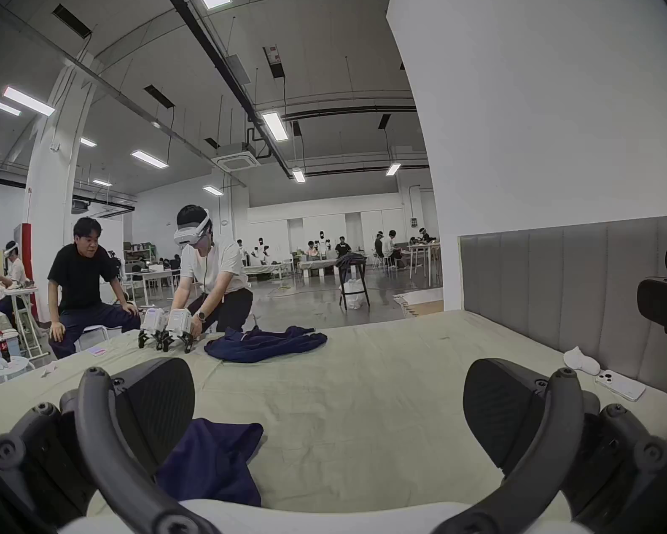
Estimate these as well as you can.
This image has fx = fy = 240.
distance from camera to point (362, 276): 3.34 meters
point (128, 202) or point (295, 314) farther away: point (128, 202)
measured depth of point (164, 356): 0.80 meters
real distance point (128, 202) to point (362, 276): 10.47 meters
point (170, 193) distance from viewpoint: 7.85 meters
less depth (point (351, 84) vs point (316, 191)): point (351, 84)
